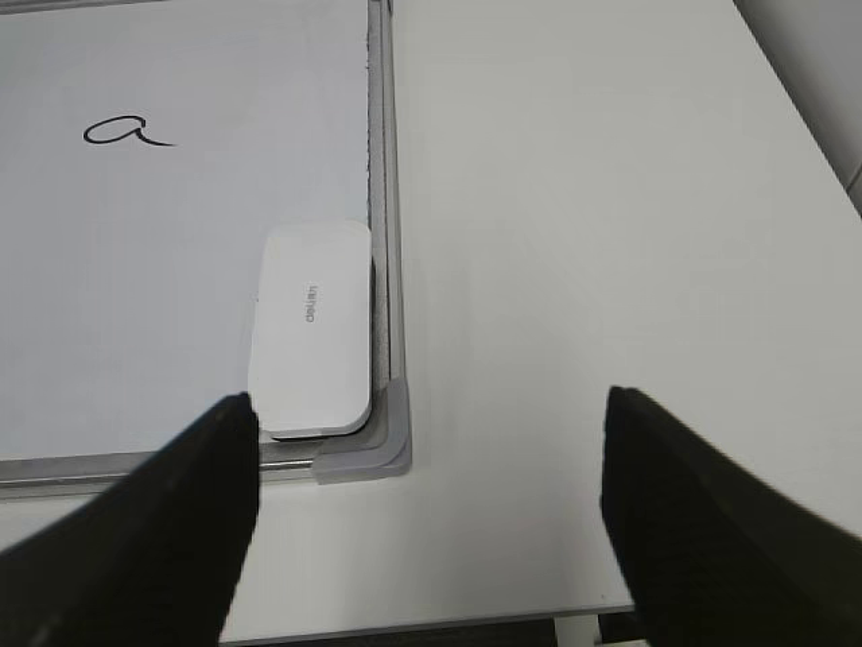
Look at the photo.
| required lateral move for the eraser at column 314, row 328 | Left. |
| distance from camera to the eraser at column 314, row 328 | 33.7 cm. |
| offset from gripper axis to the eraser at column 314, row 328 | Left 5.4 cm, down 8.0 cm. |
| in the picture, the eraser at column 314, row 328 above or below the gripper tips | Above. |
